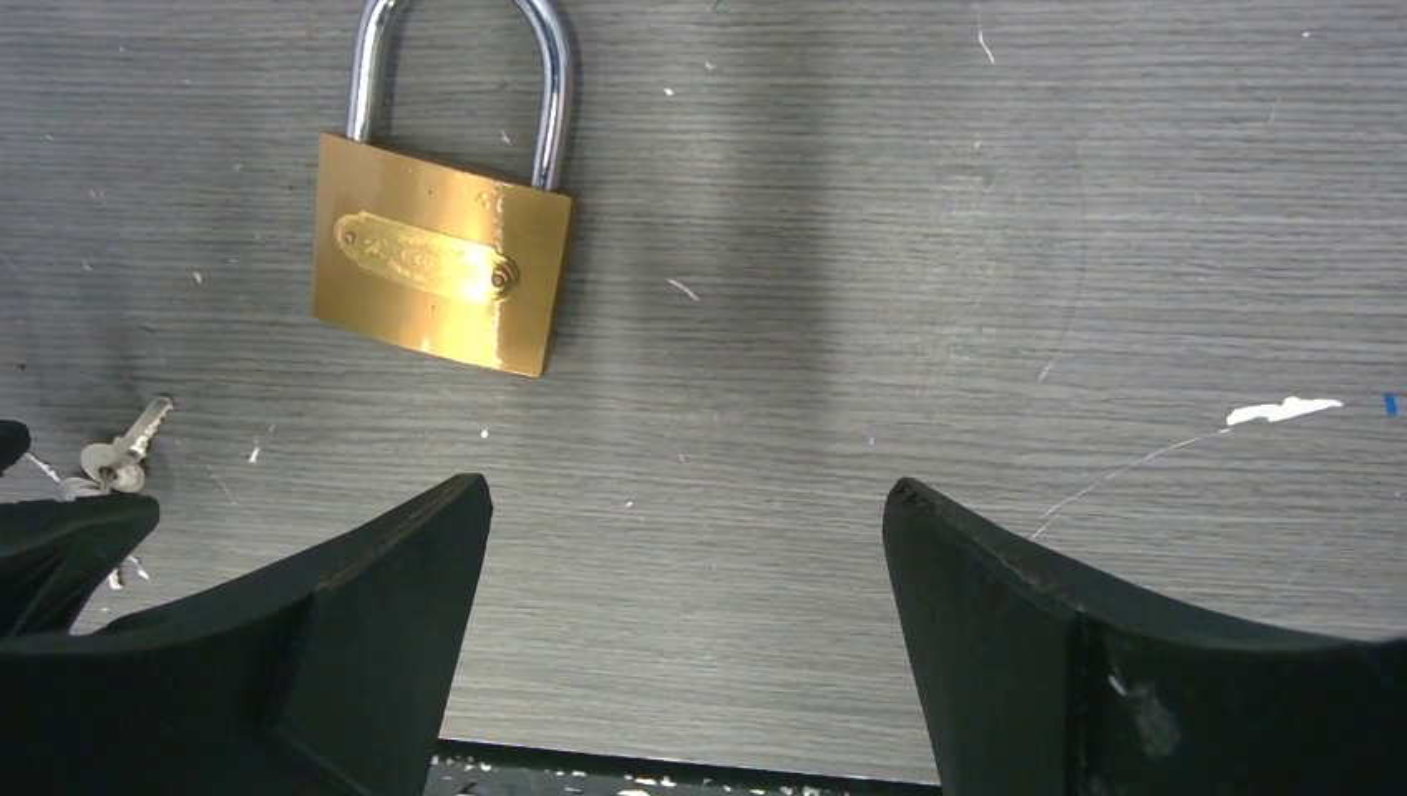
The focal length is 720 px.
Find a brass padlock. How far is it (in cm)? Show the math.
Pixel: (442, 239)
Opposite edges: (319, 176), (553, 189)
Size in pixels = √((553 − 319)² + (189 − 176)²) = 234 px
Physical size ≈ 6.1 cm
Depth = focal length × physical size / size in pixels = 720 × 6.1 / 234 = 18.8 cm
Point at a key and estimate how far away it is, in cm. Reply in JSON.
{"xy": [110, 463], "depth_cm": 23.3}
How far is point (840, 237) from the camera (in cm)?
19.1
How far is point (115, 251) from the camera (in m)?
0.209
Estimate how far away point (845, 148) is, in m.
0.182
